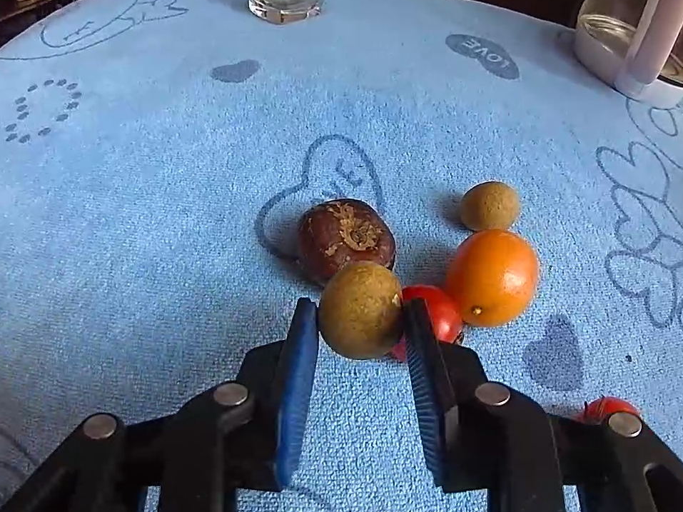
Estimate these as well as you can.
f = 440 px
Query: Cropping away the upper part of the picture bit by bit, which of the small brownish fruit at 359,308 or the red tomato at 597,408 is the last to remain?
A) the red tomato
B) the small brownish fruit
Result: A
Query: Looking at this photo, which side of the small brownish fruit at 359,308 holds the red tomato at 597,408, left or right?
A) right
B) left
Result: A
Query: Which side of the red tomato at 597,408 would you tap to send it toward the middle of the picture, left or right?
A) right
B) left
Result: A
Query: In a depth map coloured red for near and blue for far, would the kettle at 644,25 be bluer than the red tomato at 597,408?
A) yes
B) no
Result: A
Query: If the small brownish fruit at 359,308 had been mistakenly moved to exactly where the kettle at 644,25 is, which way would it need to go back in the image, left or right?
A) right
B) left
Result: B
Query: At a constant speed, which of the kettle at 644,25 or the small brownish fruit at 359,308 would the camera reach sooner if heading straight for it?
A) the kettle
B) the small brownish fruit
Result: B
